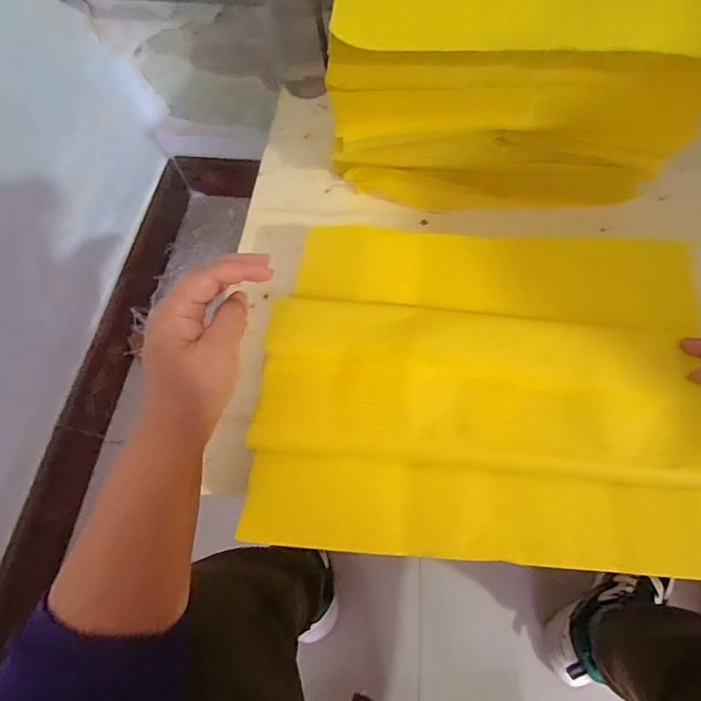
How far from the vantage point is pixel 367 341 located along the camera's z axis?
31.5cm

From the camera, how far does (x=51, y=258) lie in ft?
2.266

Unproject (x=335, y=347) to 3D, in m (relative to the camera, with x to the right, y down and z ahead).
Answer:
(-0.009, -0.005, 0.316)

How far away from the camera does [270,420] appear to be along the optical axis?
319mm

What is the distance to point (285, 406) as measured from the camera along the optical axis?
318mm

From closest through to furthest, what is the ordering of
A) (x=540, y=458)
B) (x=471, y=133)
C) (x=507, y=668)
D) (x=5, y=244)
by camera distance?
(x=540, y=458) < (x=471, y=133) < (x=5, y=244) < (x=507, y=668)

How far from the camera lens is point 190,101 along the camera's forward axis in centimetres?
81.0

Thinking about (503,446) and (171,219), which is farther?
(171,219)

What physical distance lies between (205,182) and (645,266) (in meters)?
0.985

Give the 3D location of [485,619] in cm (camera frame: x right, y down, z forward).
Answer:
(22.9, 43.6, 71.1)

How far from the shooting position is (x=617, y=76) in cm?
30.0

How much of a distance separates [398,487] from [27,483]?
0.675 meters

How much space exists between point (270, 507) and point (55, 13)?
0.810 m

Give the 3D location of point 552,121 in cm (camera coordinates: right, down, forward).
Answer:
(20.0, -22.8, 36.0)

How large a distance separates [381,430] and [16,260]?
642 mm

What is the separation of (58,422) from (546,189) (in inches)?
32.85

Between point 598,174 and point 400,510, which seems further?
point 598,174

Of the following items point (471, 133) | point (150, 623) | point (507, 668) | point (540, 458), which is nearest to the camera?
point (150, 623)

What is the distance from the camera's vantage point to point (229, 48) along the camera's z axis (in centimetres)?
69.6

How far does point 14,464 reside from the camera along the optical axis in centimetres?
68.9

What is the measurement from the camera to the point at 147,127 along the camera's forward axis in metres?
0.874

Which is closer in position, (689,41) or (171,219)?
(689,41)

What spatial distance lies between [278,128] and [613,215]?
46.5 centimetres
